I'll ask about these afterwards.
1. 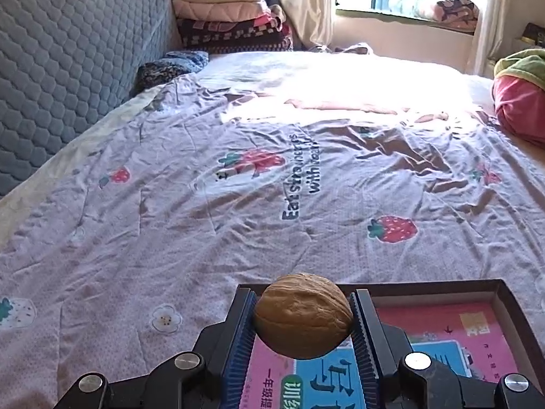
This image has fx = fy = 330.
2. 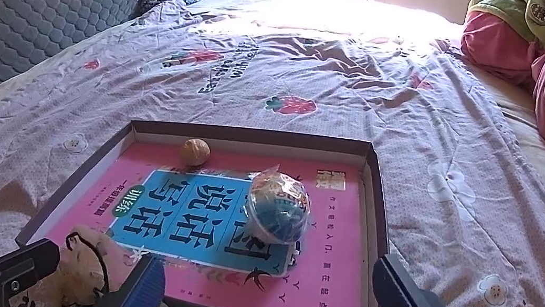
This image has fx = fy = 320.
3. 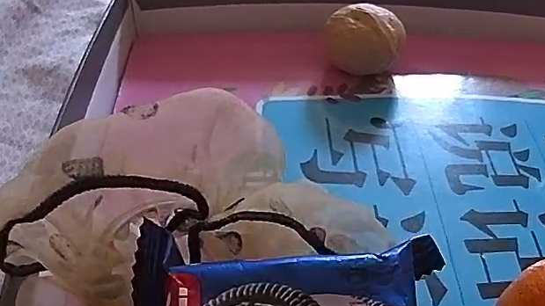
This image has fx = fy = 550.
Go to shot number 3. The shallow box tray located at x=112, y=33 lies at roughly 20.7cm from the camera.
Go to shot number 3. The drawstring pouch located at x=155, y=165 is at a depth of 11.1cm.
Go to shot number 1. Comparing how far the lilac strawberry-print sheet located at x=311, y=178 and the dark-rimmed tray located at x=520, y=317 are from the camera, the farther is the lilac strawberry-print sheet.
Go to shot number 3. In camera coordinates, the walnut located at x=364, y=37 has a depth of 20.6cm.
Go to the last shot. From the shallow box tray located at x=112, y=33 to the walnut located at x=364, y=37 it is 10.3cm.
